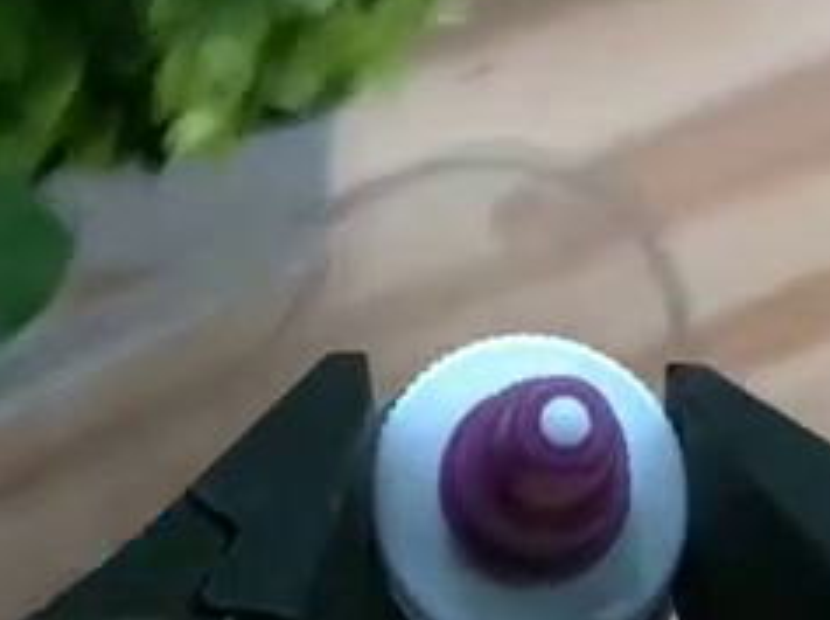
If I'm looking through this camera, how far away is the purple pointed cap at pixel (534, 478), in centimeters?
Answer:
8.1 cm
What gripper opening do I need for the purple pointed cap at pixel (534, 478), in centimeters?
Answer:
1.4 cm
